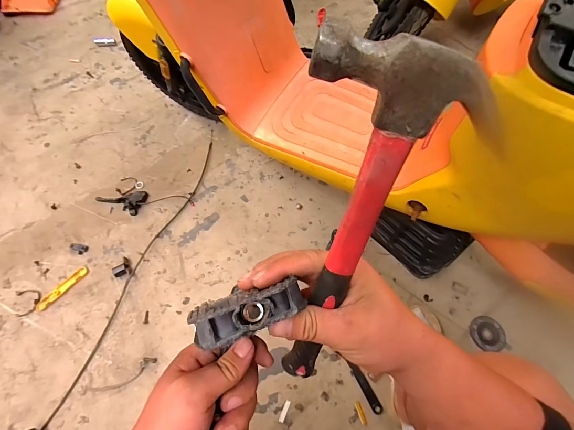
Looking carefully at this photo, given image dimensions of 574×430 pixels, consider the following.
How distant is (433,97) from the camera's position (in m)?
0.133

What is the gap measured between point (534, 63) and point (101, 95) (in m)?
1.314

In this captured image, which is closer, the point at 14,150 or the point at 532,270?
the point at 532,270

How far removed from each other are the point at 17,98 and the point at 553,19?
5.158ft

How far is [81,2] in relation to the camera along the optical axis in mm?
1387

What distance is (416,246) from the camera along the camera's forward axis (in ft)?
2.502

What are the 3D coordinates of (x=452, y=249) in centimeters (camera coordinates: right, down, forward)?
(41.8, 8.7, 75.9)

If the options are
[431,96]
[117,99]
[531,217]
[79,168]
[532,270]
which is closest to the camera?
[431,96]

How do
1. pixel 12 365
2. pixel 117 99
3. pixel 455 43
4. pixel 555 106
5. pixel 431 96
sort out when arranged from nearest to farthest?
pixel 431 96 → pixel 555 106 → pixel 12 365 → pixel 117 99 → pixel 455 43

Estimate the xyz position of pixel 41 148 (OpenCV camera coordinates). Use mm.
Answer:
(-854, -232, 1043)

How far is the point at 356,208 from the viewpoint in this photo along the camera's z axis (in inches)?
6.89

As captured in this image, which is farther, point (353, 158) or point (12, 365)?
point (12, 365)

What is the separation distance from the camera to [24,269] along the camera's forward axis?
0.872 metres

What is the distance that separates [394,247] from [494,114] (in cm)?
50.1

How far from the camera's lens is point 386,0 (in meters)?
0.996

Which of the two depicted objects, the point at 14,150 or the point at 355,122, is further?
the point at 14,150

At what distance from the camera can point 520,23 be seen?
0.390 metres

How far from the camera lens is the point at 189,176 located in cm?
100.9

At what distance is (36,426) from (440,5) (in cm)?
152.3

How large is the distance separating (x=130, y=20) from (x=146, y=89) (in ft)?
1.426

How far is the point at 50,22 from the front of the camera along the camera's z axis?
1.337m

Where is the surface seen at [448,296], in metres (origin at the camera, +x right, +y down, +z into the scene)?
(0.472, 0.238, 0.876)

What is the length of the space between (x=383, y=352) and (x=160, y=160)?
3.312ft
